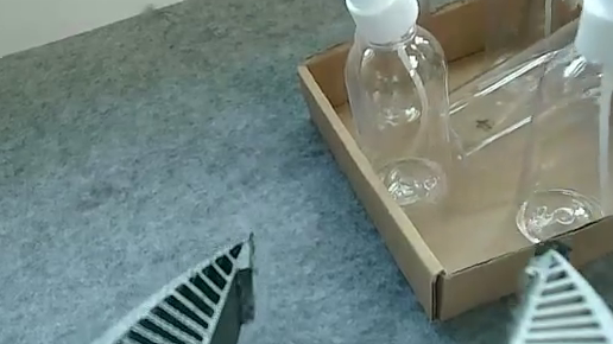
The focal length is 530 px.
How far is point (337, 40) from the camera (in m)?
0.375
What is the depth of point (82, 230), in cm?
30.7
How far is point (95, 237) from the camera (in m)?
0.302
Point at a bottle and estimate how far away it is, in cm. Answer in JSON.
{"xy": [396, 74], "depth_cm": 21.2}
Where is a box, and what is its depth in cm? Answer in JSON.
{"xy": [465, 269], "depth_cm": 19.9}
